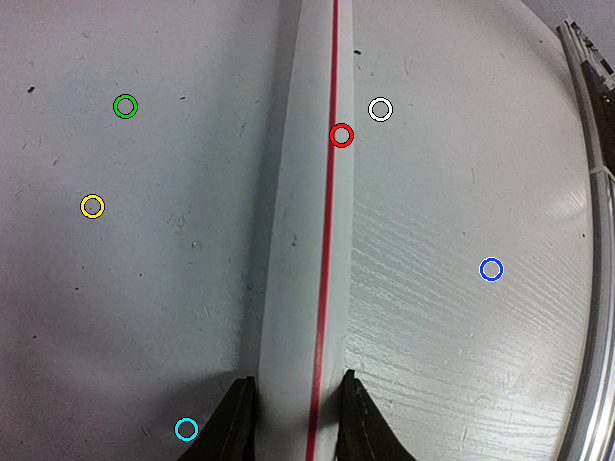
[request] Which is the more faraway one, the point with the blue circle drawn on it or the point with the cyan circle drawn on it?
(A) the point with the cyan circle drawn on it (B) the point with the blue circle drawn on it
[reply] B
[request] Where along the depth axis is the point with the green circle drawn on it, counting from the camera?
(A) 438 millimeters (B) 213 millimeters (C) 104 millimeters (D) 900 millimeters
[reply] C
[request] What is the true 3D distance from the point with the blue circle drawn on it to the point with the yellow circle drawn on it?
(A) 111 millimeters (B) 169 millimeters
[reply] B
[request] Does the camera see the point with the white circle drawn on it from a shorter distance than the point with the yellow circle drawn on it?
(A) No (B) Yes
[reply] A
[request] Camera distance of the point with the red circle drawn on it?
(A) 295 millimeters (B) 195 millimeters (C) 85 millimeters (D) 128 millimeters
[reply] D
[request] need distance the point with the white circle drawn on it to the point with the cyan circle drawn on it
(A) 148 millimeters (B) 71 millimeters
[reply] A
